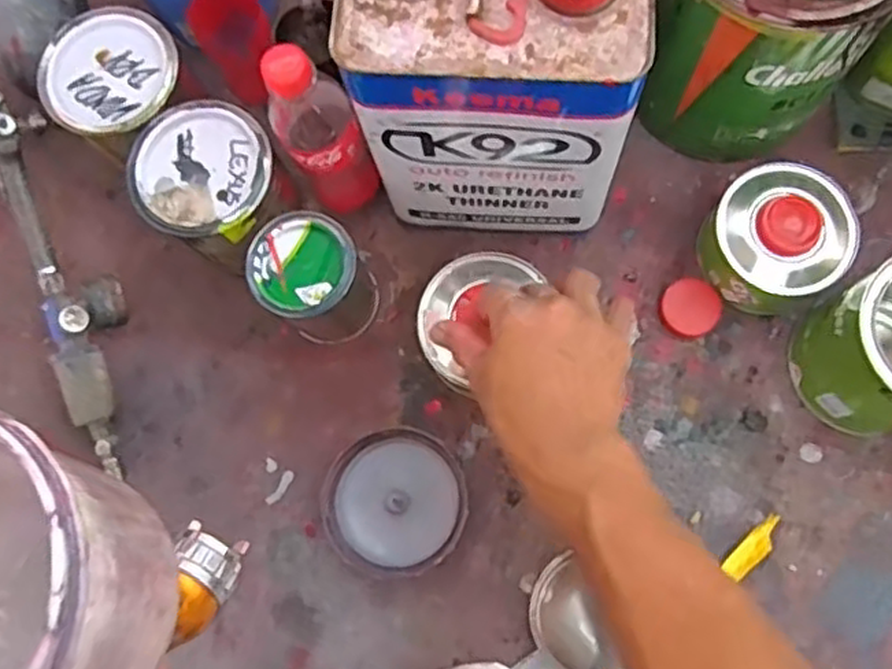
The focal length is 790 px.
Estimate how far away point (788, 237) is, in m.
0.56
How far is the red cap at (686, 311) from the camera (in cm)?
61.6
